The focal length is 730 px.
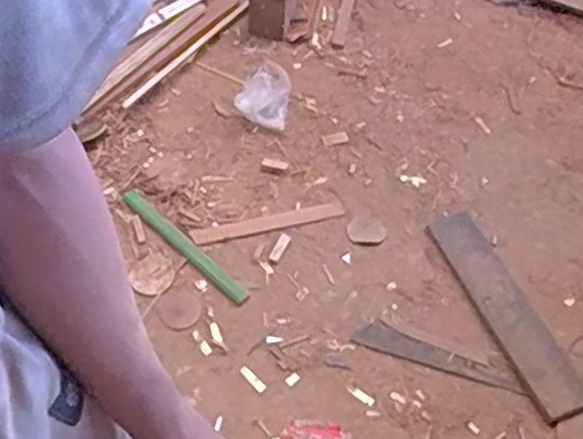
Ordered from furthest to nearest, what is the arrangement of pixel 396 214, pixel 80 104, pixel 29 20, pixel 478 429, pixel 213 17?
pixel 213 17 → pixel 396 214 → pixel 478 429 → pixel 80 104 → pixel 29 20

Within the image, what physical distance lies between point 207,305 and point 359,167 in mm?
563

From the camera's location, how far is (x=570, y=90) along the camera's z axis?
2.21m

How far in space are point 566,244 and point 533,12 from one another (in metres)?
0.95

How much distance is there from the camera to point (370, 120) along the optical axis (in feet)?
6.65

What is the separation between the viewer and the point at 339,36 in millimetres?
2241

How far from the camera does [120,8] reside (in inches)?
13.86

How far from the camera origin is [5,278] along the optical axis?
40.0 cm

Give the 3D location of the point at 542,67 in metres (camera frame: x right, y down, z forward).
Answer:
(0.803, -0.486, 2.270)

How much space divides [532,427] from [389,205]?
0.62 meters

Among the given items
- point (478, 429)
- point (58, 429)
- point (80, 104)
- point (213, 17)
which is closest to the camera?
point (80, 104)

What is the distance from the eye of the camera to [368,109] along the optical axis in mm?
2042

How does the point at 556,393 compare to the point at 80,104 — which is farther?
the point at 556,393

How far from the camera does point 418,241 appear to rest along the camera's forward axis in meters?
1.74

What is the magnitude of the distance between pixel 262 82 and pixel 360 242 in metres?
0.58

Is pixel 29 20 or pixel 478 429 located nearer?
pixel 29 20

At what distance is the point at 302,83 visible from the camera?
2.06 metres

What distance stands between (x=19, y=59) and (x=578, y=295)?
159.5cm

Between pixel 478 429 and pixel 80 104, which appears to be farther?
pixel 478 429

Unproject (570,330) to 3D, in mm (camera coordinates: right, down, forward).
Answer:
(627, 248, 1623)

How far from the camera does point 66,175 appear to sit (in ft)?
1.25

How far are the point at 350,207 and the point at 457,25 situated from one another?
0.90 metres

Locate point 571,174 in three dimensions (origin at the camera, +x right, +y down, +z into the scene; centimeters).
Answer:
(76.6, -12.5, 195.4)
